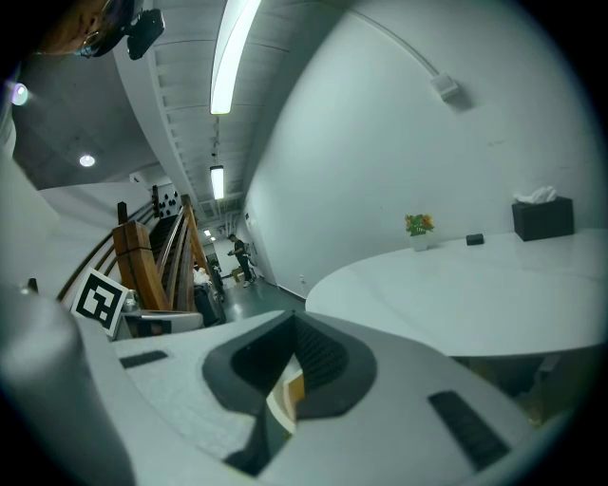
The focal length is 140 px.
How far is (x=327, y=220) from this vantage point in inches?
44.18

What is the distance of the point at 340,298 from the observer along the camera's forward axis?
1.302 feet

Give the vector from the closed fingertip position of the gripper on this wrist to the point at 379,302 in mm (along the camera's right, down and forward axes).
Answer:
(206, 95, 203)

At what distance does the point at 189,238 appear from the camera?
2.006m

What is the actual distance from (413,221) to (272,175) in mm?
1690

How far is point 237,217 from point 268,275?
214.9 centimetres

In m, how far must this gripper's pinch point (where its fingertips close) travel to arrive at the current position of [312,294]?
0.406

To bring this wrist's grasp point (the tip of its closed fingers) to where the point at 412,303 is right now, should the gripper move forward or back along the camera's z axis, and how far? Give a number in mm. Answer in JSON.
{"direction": "forward", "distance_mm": 144}

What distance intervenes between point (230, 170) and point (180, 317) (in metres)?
3.163

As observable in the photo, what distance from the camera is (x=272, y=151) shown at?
1.565 metres

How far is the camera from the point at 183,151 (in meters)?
1.572

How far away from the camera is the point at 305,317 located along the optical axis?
0.308 feet

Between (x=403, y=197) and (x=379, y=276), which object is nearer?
(x=379, y=276)

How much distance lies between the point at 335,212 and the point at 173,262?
4.964ft

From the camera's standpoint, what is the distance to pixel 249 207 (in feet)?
10.525

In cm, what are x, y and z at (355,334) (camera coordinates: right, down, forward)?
(3.3, 5.3, 7.0)

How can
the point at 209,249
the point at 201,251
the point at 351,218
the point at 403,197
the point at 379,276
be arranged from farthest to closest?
1. the point at 209,249
2. the point at 201,251
3. the point at 351,218
4. the point at 403,197
5. the point at 379,276

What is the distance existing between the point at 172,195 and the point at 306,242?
7083mm

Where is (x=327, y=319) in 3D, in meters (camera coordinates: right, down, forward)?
(0.020, 0.053, 0.090)

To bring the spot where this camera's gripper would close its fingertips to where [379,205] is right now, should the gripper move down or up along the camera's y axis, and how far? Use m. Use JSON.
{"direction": "up", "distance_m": 0.253}

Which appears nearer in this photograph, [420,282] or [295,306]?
[420,282]

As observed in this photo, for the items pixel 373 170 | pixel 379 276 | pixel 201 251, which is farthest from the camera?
pixel 201 251

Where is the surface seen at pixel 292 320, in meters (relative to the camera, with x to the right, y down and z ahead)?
(-0.005, 0.057, 0.096)

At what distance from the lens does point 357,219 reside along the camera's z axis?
86.5 cm

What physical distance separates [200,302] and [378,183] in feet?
7.620

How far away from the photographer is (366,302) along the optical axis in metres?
0.331

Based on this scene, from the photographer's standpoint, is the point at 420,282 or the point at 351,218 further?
the point at 351,218
